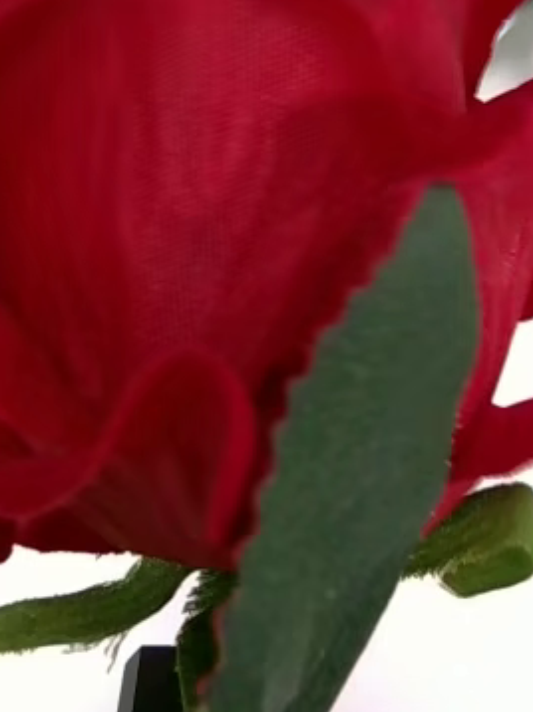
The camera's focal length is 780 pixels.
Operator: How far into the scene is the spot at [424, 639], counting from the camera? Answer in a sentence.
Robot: As far as I can tell, the spot at [424, 639] is 11.3 inches from the camera.
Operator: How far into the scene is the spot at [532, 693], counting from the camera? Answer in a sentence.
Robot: As far as I can tell, the spot at [532, 693] is 12.1 inches from the camera.
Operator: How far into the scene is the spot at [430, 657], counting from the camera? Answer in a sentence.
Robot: As far as I can tell, the spot at [430, 657] is 11.4 inches from the camera.
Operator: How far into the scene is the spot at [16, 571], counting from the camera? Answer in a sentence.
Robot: As far as I can tell, the spot at [16, 571] is 8.8 inches from the camera.
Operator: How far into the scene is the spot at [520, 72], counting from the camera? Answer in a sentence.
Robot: As far as I can tell, the spot at [520, 72] is 13.4 inches from the camera.
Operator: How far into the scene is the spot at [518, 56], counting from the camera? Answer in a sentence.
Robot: As far as I can tell, the spot at [518, 56] is 13.5 inches from the camera.
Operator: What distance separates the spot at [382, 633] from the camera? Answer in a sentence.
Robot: The camera sees the spot at [382, 633] at a depth of 11.0 inches.
